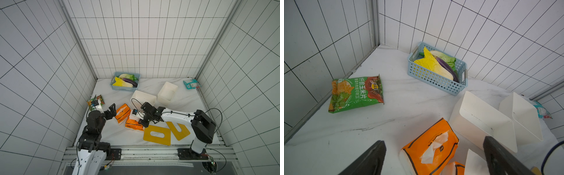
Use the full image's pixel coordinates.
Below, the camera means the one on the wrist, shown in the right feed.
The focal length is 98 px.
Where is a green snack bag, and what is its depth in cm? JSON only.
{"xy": [356, 94], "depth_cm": 30.2}
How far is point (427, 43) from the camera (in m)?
0.559
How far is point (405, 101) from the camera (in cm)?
38.4
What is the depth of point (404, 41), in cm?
56.0
